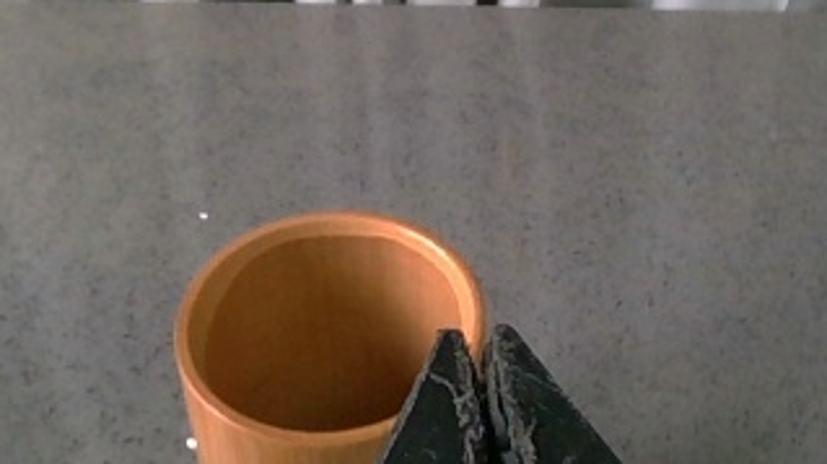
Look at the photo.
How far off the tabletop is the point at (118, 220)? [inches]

0.0 in

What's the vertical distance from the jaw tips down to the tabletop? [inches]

9.9 in

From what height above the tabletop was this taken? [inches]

13.0 in

